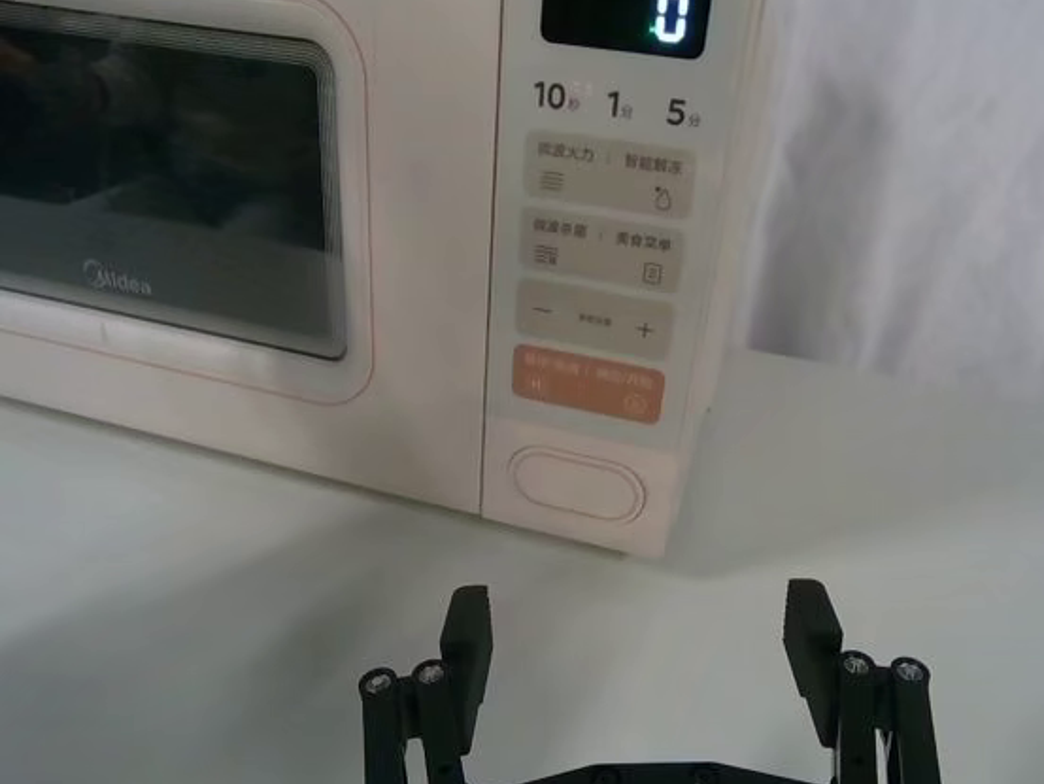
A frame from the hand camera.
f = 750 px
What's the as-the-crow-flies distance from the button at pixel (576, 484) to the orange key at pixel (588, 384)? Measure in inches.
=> Around 1.8 inches
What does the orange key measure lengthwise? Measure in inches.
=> Around 2.3 inches
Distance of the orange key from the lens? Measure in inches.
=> Around 11.2 inches
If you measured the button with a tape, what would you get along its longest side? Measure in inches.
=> Around 2.2 inches
